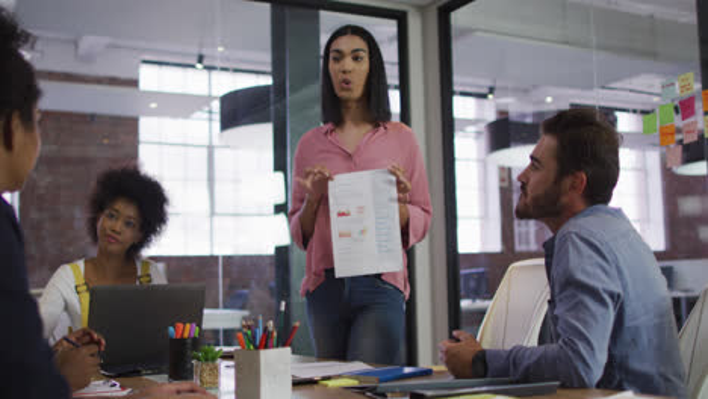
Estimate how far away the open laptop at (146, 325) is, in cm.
185.2
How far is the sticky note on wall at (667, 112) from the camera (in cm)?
304.3
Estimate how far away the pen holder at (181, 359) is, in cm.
167.0
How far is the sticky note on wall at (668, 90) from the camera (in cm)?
303.1
